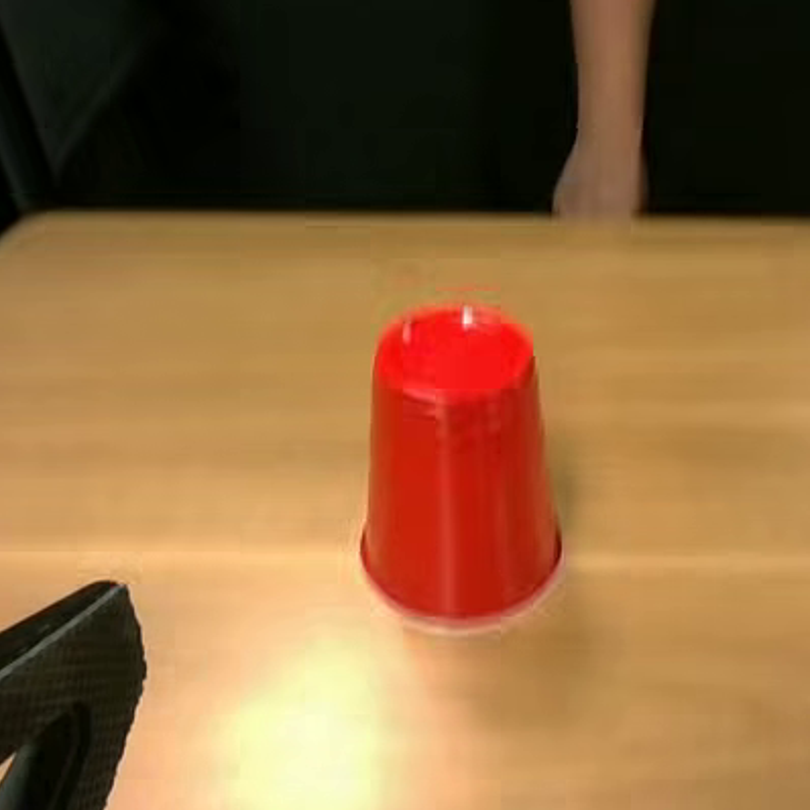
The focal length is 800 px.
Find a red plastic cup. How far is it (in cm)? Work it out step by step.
Pixel: (463, 534)
Edge pixels: (426, 309), (471, 626)
Size in pixels = sqrt((471 - 426)^2 + (626 - 309)^2) = 320 px
True size ≈ 13.5 cm
Distance from the camera = focal length * true size / size in pixels = 800 * 13.5 / 320 = 33.8 cm
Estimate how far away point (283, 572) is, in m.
0.36
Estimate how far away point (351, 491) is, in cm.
40.4
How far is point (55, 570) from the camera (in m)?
0.36
